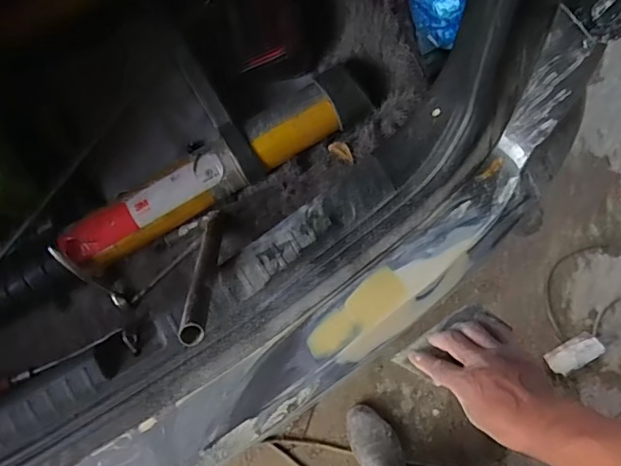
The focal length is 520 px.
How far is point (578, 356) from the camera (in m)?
1.210
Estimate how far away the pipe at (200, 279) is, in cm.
63.4
